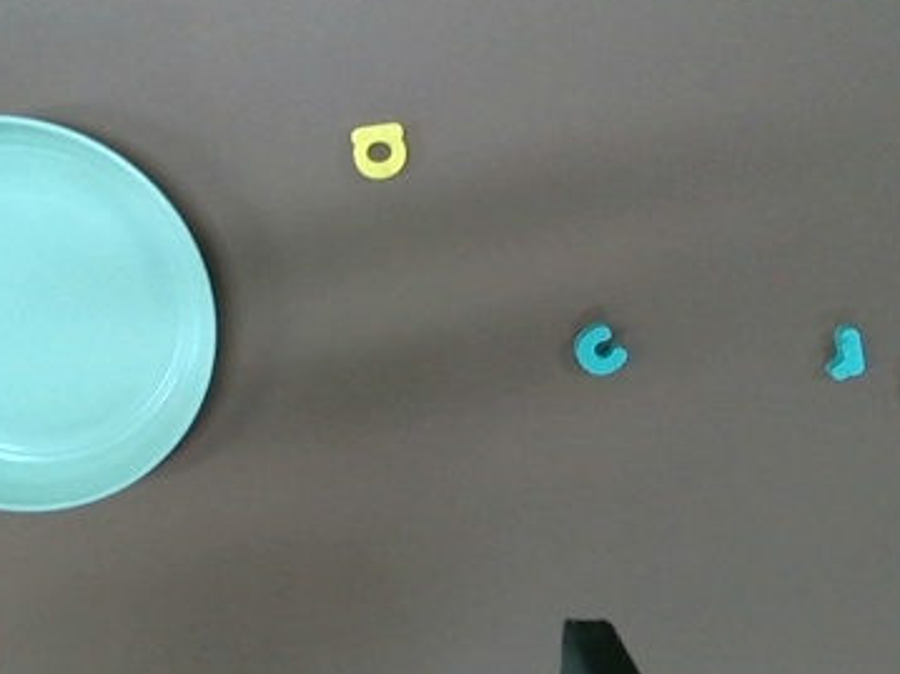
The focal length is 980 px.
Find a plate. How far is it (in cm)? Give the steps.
Pixel: (11, 294)
Endpoints: (10, 119), (10, 509)
Span in pixels = 509 - 119 = 390 px
Physical span ~ 19.6 cm
Distance = focal length * physical span / span in pixels = 980 * 19.6 / 390 = 49.3 cm
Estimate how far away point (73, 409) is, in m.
0.491
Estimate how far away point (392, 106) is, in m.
0.457
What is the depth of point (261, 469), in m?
0.505
